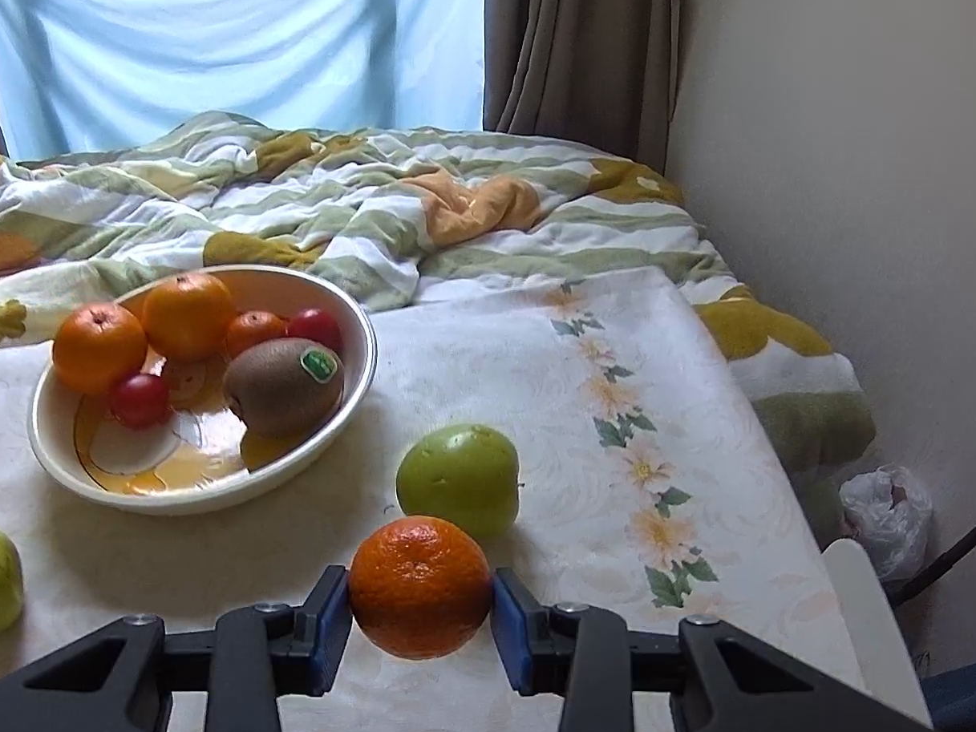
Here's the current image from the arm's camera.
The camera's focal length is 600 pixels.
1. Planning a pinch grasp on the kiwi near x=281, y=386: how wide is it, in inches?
Approx. 2 in
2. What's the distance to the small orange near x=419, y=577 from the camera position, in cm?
Approx. 12 cm
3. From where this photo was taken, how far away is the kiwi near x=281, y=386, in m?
Approx. 0.28 m
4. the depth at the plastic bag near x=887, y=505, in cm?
Approx. 58 cm
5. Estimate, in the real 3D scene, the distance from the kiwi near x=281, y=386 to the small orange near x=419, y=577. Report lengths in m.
Approx. 0.18 m
